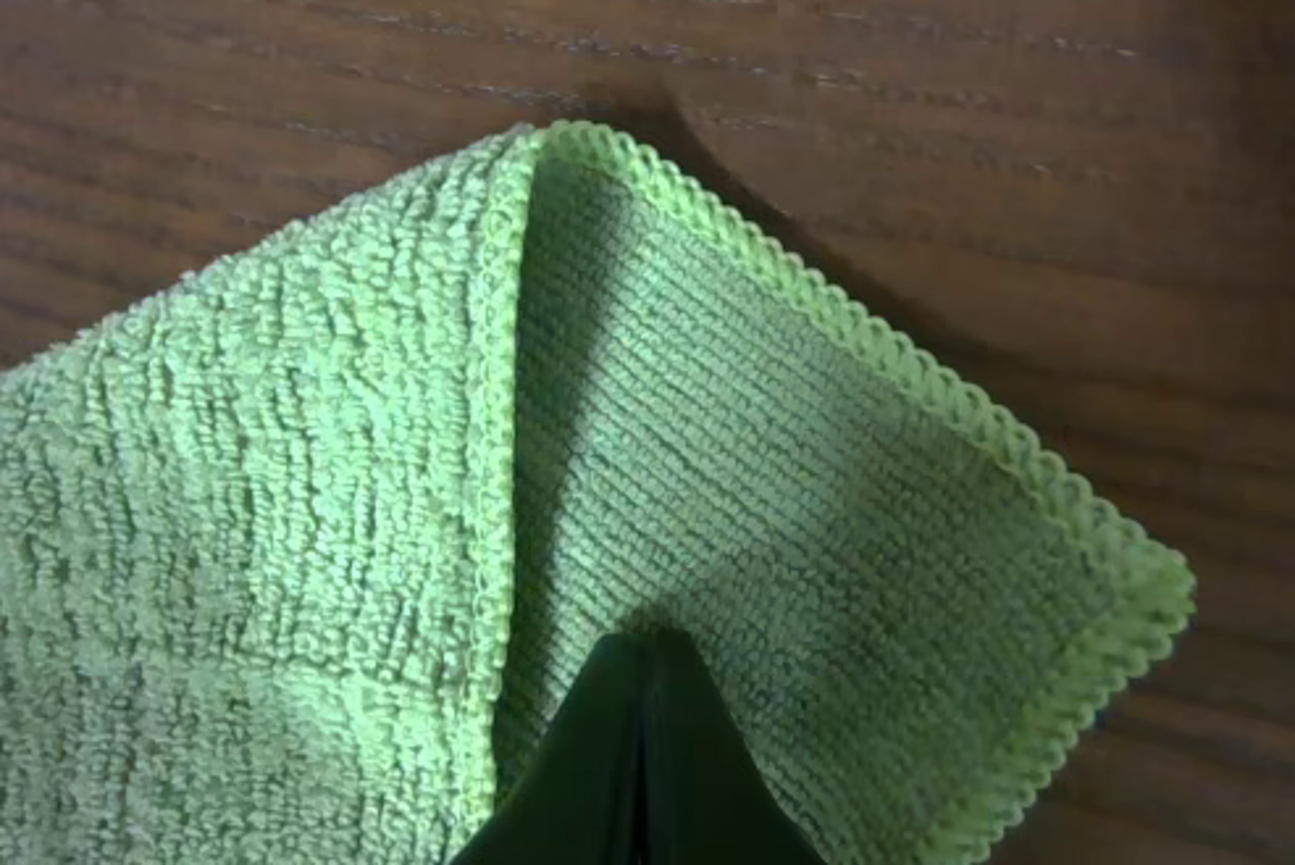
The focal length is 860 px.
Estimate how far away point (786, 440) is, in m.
0.094
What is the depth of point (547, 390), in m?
0.100
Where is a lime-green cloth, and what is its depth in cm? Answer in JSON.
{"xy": [206, 632], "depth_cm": 10.6}
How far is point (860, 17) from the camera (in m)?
0.097
